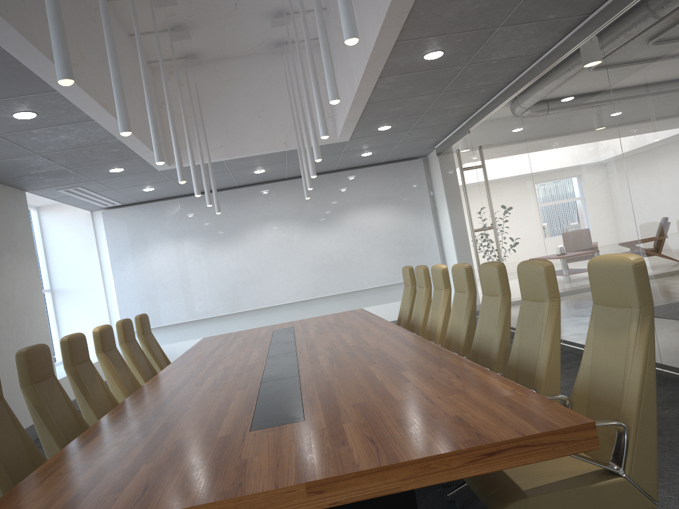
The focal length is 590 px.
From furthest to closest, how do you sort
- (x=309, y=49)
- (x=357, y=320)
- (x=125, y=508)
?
1. (x=357, y=320)
2. (x=309, y=49)
3. (x=125, y=508)

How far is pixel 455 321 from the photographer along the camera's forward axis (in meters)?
5.43

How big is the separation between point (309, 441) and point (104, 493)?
0.81m

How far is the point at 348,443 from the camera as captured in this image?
2332 mm

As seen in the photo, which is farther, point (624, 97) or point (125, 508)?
point (624, 97)

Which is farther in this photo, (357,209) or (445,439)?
(357,209)

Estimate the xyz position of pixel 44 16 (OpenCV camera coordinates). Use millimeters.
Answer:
(-2244, -1810, 4476)

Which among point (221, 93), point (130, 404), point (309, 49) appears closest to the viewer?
point (130, 404)

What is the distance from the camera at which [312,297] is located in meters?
12.0

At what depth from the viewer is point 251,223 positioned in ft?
39.2

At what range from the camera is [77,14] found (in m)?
5.37

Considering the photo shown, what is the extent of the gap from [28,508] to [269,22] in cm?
709

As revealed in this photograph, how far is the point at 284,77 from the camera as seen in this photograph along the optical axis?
9107 millimetres

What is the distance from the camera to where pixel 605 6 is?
5.36 m

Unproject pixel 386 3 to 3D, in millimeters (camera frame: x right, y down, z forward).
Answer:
(370, -1961, 4593)

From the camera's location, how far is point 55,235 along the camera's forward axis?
1177 cm

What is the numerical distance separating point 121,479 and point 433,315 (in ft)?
14.1

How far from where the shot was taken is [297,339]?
6.10 metres

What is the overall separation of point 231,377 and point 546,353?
227 centimetres

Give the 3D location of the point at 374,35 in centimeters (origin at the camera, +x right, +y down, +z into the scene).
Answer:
(31, -194, 521)

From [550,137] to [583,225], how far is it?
114 centimetres

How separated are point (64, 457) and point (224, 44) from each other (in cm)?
689

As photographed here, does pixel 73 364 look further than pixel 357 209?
No
